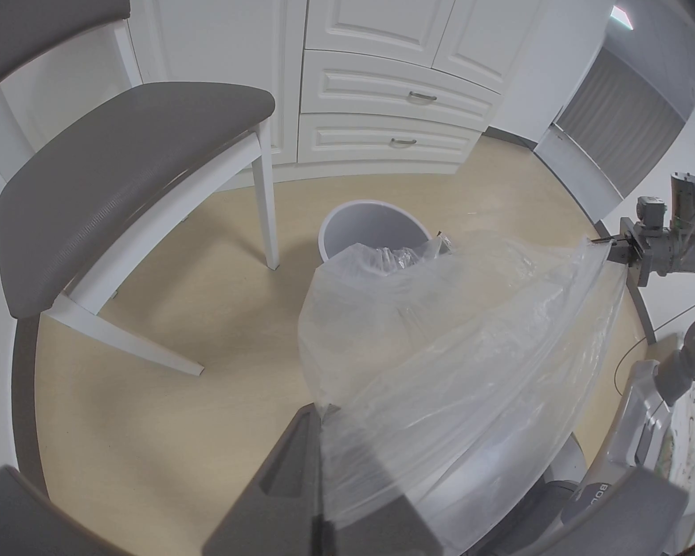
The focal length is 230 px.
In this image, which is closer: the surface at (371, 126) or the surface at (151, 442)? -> surface at (151, 442)
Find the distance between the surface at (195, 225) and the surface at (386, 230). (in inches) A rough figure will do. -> 23
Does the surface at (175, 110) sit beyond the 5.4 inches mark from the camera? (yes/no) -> yes
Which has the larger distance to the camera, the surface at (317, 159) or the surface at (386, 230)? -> surface at (317, 159)
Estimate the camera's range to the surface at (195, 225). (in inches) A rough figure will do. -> 25
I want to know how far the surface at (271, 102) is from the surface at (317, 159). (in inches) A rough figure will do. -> 21
